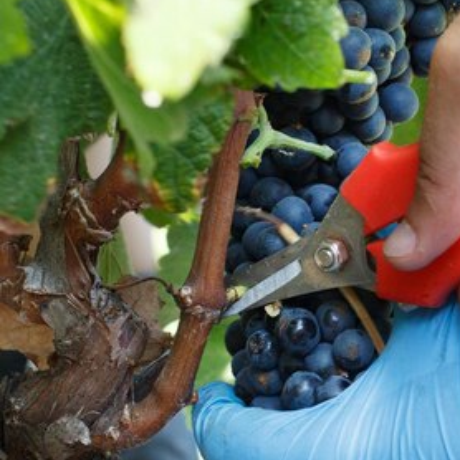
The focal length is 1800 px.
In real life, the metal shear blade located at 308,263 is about 2.3 in long.
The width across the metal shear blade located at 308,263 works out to 0.8 in.
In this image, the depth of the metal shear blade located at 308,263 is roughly 25.7 in.
